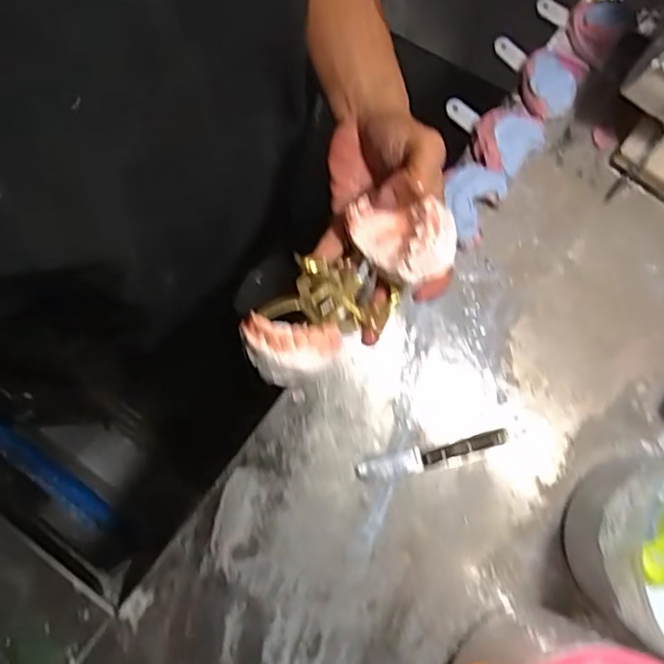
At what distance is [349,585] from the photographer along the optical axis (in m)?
0.536

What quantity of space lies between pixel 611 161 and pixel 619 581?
1.310 feet

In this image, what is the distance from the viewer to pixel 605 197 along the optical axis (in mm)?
600

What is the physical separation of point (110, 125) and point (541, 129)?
1.467 feet

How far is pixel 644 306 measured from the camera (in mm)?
586

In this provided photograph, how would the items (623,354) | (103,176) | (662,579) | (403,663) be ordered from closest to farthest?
(103,176) < (662,579) < (403,663) < (623,354)

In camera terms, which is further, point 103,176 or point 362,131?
point 362,131

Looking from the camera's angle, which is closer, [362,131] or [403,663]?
[362,131]

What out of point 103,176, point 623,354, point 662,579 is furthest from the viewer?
point 623,354

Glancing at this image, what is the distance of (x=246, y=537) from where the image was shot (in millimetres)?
542

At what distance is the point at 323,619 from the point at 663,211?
1.665ft

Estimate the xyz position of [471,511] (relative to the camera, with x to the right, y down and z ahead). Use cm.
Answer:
(12.7, 16.3, 55.1)

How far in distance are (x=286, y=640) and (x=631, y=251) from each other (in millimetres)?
486

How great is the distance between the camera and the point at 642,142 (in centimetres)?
58.2

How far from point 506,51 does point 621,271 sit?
25.7 centimetres

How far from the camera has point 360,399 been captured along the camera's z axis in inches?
22.27

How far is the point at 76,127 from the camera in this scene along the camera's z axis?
0.263 metres

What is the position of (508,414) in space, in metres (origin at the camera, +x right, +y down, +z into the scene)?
(0.165, 0.077, 0.563)

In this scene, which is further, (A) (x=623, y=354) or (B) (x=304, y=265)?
(A) (x=623, y=354)

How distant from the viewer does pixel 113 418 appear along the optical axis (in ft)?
4.513

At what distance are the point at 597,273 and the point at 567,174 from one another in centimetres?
10.6

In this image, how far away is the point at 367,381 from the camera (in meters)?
0.570

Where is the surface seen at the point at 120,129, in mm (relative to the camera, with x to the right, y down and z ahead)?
(-103, -98, 294)
